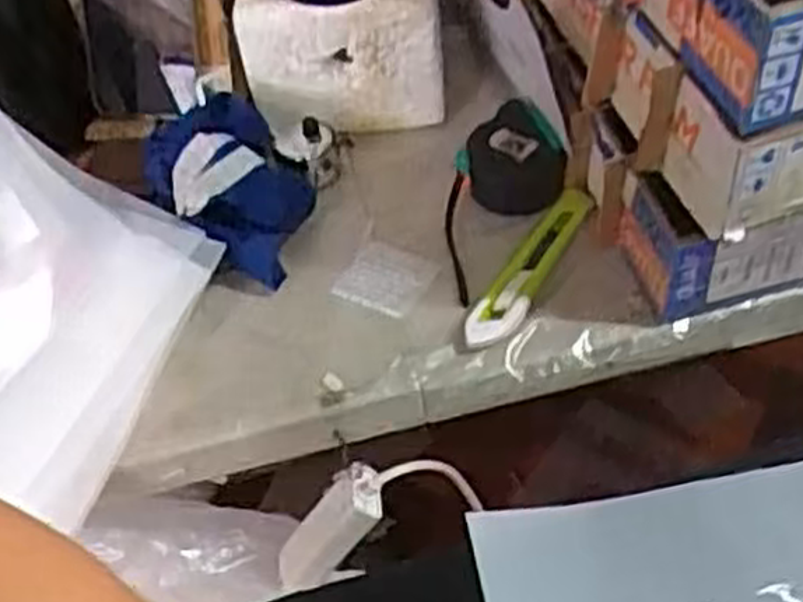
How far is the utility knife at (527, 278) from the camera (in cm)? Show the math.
Opposite edges: (589, 196), (469, 349)
Real size parallel to the image plane ≈ 13.0 cm
Size in the image = √((589 - 469)² + (349 - 196)²) = 194 px
Focal length ≈ 1050 px
Depth = focal length · real size / size in the image = 1050 · 13.0 / 194 = 70.4 cm
